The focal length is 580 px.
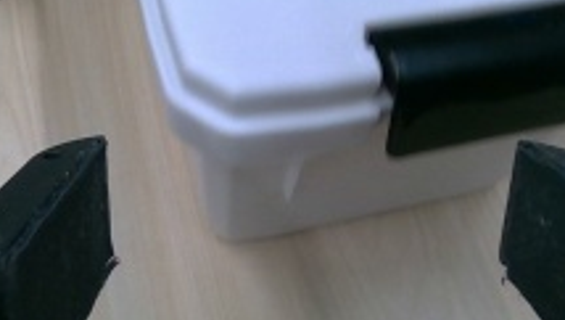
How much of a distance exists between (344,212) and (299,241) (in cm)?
2.7

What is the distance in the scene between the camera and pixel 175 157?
11.48 inches

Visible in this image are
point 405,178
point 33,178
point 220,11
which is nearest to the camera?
point 33,178

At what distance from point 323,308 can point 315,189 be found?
67 mm

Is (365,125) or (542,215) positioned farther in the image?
(365,125)

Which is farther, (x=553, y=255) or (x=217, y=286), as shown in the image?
(x=217, y=286)

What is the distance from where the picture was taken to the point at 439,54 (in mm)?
156

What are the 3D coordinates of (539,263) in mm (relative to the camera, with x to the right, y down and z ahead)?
(40, 16, 93)

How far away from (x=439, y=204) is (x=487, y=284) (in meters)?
0.043

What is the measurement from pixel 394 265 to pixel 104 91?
174 mm

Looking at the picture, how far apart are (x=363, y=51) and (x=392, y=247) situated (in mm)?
153

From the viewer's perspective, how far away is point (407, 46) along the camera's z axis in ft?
0.508

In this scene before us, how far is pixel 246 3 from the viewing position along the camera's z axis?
0.156 m

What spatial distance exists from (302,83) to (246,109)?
0.052 feet

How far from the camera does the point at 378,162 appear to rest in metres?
0.224

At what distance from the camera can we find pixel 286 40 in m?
0.152

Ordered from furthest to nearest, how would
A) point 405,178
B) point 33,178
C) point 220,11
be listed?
1. point 405,178
2. point 220,11
3. point 33,178

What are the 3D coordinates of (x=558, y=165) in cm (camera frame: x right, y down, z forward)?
(4.1, 0.1, 8.9)

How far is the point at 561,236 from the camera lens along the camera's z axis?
87 millimetres

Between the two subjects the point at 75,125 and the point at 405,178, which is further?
the point at 75,125

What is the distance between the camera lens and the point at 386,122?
164mm

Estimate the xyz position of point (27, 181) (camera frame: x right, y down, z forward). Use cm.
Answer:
(-3.6, 0.3, 8.0)

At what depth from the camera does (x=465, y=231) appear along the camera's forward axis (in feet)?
0.963
